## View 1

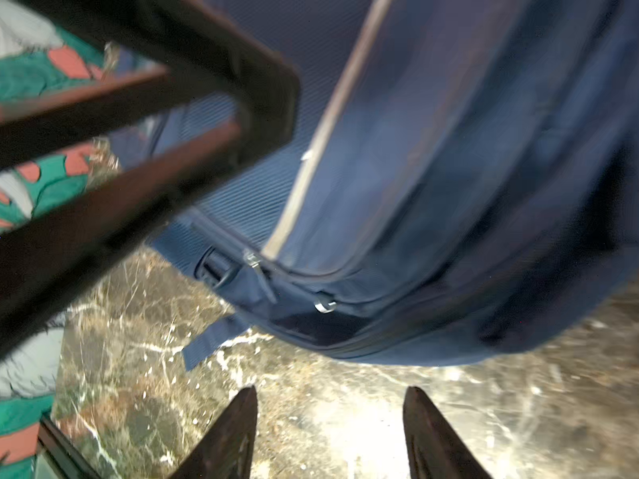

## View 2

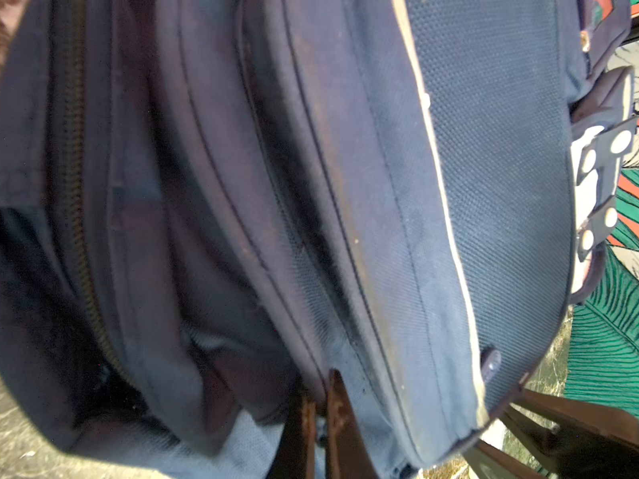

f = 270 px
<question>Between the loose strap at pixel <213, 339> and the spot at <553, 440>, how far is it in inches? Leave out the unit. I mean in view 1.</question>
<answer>11</answer>
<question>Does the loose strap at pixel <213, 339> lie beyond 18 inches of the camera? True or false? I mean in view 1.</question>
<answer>False</answer>
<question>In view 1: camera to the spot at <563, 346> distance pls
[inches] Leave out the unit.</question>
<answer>5</answer>
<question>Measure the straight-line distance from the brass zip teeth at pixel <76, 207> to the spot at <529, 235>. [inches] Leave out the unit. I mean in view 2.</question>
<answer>7</answer>
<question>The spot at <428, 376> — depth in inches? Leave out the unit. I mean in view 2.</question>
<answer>4</answer>
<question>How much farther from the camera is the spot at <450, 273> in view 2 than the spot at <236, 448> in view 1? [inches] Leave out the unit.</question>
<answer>1</answer>
